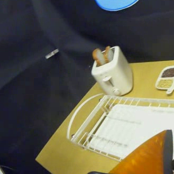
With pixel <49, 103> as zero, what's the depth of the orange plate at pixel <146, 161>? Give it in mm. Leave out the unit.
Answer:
-993
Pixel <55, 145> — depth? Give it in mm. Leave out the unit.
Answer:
717
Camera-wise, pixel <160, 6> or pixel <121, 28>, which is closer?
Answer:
pixel <160, 6>
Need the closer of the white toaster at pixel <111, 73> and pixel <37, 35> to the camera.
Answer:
white toaster at pixel <111, 73>
